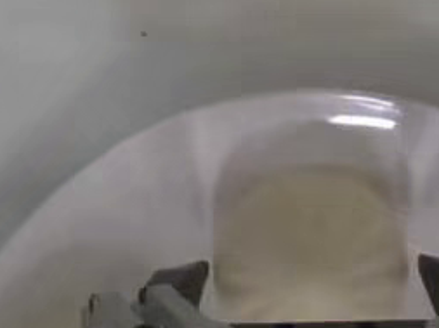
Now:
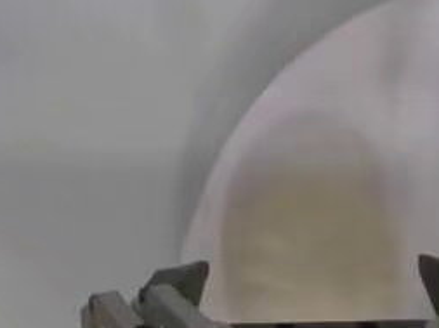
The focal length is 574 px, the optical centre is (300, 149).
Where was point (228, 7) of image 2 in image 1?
[8, 118]
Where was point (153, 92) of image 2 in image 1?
out of view
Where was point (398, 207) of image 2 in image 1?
out of view
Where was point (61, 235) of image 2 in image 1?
out of view
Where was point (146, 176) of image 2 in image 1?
out of view
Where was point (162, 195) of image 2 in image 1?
out of view
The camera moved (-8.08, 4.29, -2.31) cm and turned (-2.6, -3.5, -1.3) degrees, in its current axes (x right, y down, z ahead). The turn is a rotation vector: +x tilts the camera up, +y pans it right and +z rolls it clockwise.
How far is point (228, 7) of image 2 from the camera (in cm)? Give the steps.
Same point in image 1: (8, 118)
Lens distortion: small
Corrected for the turn = (8, 118) rotated by (2.6, 3.5, 1.3) degrees = (51, 87)
Disparity in x = 51 - 228 = -177 px
Pixels from centre = 51 - 300 = -249 px
Depth = (focal length * move right - pixels from centre * move ahead) / disparity = (574 * (-8.08) - (-249) * (-2.31)) / (-177) = (-4637.92 - 575.19) / (-177) = -5213.11 / (-177) = 29.5 cm
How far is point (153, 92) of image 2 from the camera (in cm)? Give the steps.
Same point in image 1: out of view, so can't triangulate
Depth by eye ~ 28.6 cm
